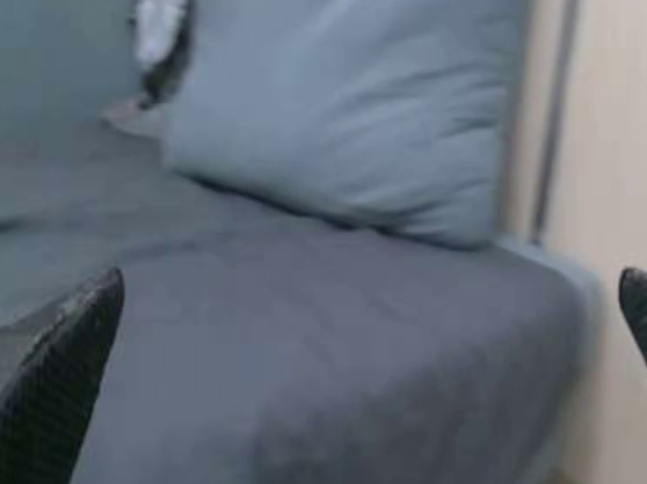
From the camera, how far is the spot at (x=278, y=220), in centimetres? Roughly 91.0 cm from the viewpoint.
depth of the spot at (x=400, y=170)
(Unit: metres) Around 0.886 m.
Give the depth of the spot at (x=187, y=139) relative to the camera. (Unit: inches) Around 41.9 in.
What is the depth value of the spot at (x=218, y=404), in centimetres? Close to 46.8 cm.
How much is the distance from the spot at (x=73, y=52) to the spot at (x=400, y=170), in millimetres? That's roughly 953 mm.
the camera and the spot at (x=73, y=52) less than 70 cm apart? no
